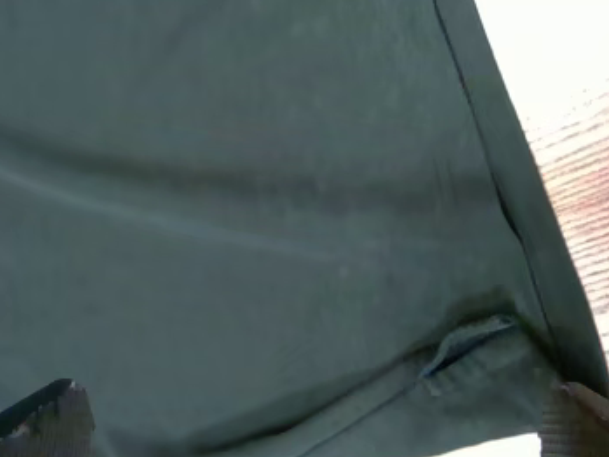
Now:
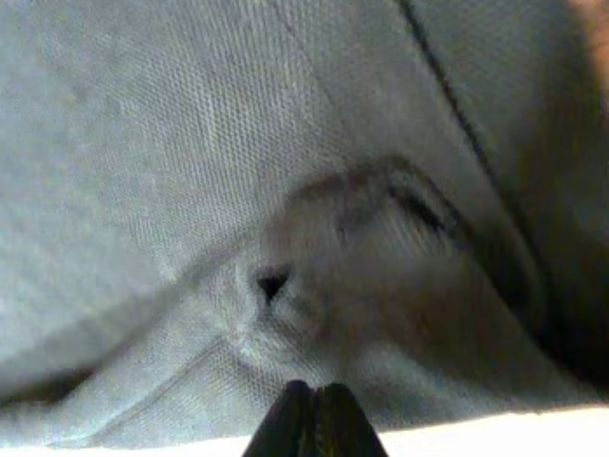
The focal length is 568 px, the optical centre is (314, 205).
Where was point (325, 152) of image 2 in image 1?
[455, 350]
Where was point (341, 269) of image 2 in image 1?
[451, 398]
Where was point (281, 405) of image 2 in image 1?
on the gripper
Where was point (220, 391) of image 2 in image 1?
out of view
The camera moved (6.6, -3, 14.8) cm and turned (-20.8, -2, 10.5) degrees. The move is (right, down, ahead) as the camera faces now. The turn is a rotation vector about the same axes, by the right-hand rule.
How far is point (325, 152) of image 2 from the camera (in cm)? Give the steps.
Match in image 1: (455, 350)
Lens distortion: small
Corrected for the turn = (455, 350) rotated by (20.8, 2, -10.5) degrees = (479, 112)
Disparity in x = 479 − 325 = 154 px
Pixels from centre = 479 − 314 = 165 px
Depth = (focal length × move right − pixels from centre × move ahead) ÷ disparity = (568 × 6.6 − 165 × 14.8) ÷ 154 = (3748.8 − 2442) ÷ 154 = 1306.8 ÷ 154 = 8.5 cm
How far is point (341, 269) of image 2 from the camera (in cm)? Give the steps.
Match in image 1: (451, 398)
Lens distortion: small
Corrected for the turn = (451, 398) rotated by (20.8, 2, -10.5) degrees = (479, 158)
Disparity in x = 479 − 341 = 138 px
Pixels from centre = 479 − 314 = 165 px
Depth = (focal length × move right − pixels from centre × move ahead) ÷ disparity = (568 × 6.6 − 165 × 14.8) ÷ 138 = (3748.8 − 2442) ÷ 138 = 1306.8 ÷ 138 = 9.5 cm
